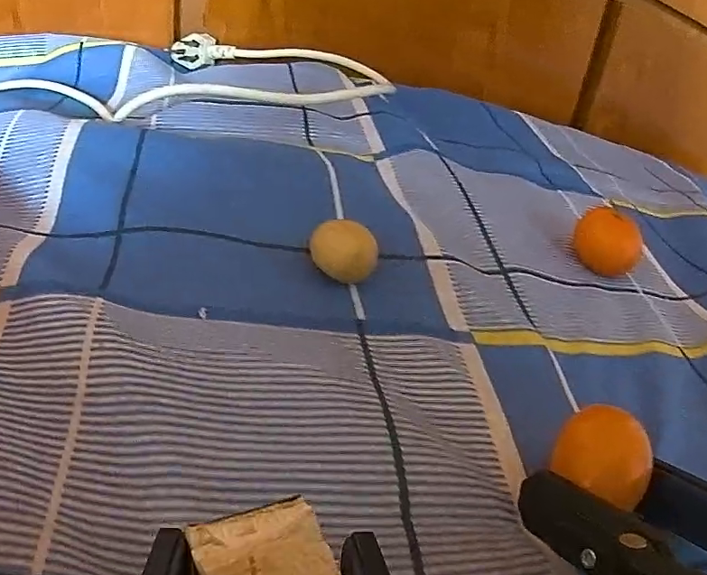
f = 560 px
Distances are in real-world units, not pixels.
[INFO] Euclidean distance point (623,61) to point (53,468): 23.5 inches.
[INFO] camera range to point (515,409): 7.3 inches.
[INFO] distance between point (281,106) and point (266,539): 12.1 inches.
[INFO] closest to lens, point (53,468) or point (596,180): Point (53,468).
[INFO] point (6,466) or point (266,539) farther away: Point (6,466).
